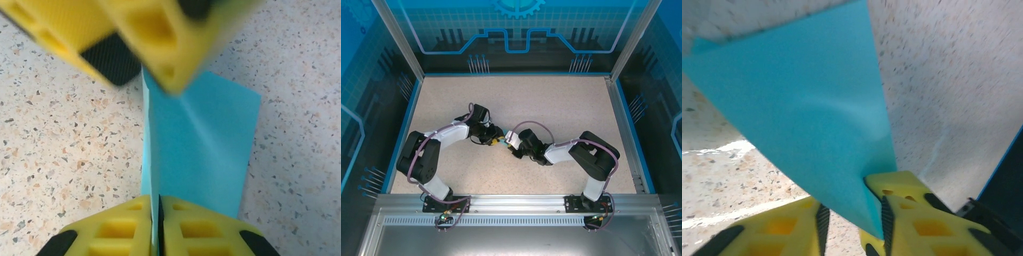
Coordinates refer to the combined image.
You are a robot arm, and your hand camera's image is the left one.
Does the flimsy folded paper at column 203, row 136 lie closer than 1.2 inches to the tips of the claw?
no

